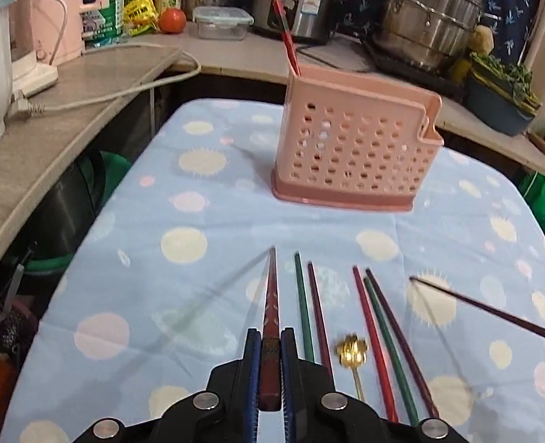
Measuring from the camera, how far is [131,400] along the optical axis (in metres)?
0.195

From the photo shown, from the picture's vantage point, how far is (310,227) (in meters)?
0.349

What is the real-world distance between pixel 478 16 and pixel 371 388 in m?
0.929

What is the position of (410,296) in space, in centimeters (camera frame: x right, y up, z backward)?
(13.9, -7.4, -30.2)

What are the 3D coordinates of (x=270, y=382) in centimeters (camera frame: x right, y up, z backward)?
(-0.1, -5.2, -9.7)

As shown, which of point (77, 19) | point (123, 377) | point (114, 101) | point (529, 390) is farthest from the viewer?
point (77, 19)

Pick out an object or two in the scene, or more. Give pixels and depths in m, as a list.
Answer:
- spoon [351,351]: 0.244 m
- perforated holder [354,150]: 0.337 m
- pale blue cloth [185,206]: 0.346 m

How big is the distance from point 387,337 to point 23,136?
0.452 metres

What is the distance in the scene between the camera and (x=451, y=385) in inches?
9.26

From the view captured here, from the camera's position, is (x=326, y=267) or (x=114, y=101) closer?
(x=326, y=267)

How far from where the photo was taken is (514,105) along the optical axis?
24.53 inches

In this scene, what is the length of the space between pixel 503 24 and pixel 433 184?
37.15 inches

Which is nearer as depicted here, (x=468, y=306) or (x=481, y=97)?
(x=468, y=306)

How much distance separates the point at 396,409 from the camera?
21.8cm

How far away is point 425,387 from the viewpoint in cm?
23.0

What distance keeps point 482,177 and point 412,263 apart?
0.342 meters

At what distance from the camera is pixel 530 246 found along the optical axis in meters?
0.405

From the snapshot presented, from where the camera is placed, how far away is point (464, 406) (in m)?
0.221
